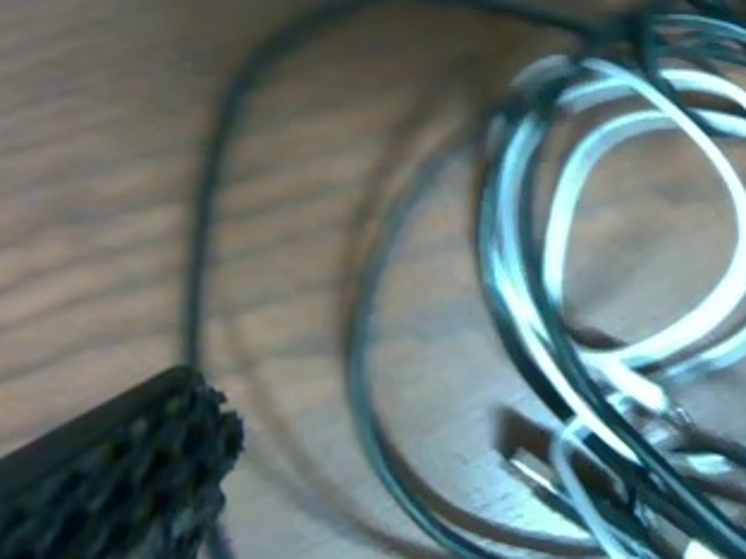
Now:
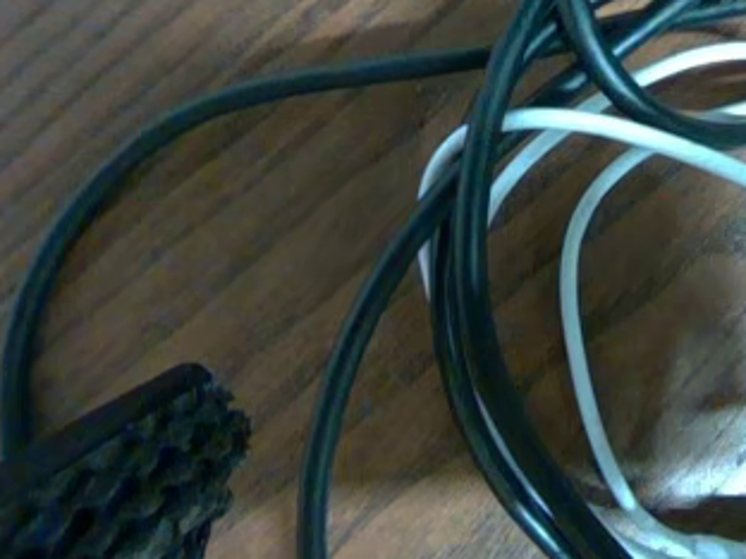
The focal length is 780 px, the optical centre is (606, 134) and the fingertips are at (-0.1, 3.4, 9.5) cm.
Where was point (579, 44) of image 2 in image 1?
[641, 39]
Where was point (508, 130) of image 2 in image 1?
[590, 68]
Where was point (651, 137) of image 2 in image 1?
[662, 103]
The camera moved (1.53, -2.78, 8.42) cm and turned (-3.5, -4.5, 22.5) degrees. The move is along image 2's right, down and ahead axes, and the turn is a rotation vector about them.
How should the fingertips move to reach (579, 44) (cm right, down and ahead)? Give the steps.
Same point in image 1: (641, 39)
Lens distortion: small
With the camera's turn undone = (641, 39) rotated by (3.5, 4.5, -22.5) degrees = (653, -27)
Parallax in x = 653 − 579 = 74 px
Pixels from centre = 653 − 606 = 47 px
Depth = (focal length × move right − pixels from centre × move ahead) ÷ parallax = (780 × 1.53 − 47 × 8.42) ÷ 74 = (1193.4 − 395.74) ÷ 74 = 797.66 ÷ 74 = 10.8 cm
Right of the camera = (x − centre x) × depth ÷ focal length = (579 − 606) × 10.8 ÷ 780 = -0.4 cm
Down from the camera = (y − centre y) × depth ÷ focal length = (44 − 134) × 10.8 ÷ 780 = -1.2 cm
Offset = (right, down, depth) − fingertips = (-0.4, -1.2, 10.8) − (-0.1, 3.4, 9.5) = (-0.3, -4.6, 1.3) cm
Between the fingers? no
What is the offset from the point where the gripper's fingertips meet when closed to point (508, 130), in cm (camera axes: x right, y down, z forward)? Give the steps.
Same point in image 1: (590, 68)
Lens distortion: small
With the camera's turn undone = (590, 68) rotated by (3.5, 4.5, -22.5) degrees = (616, 20)
Parallax in y = 20 − 130 = -110 px
Pixels from centre = 20 − 134 = -114 px
Depth = (focal length × move down − pixels from centre × move ahead) ÷ parallax = (780 × (-2.78) − (-114) × 8.42) ÷ (-110) = (-2168.4 − (-959.88)) ÷ (-110) = -1208.52 ÷ (-110) = 11.0 cm
Right of the camera = (x − centre x) × depth ÷ focal length = (508 − 606) × 11.0 ÷ 780 = -1.4 cm
Down from the camera = (y − centre y) × depth ÷ focal length = (130 − 134) × 11.0 ÷ 780 = -0.1 cm
Offset = (right, down, depth) − fingertips = (-1.4, -0.1, 11.0) − (-0.1, 3.4, 9.5) = (-1.3, -3.5, 1.5) cm
Between the fingers? no
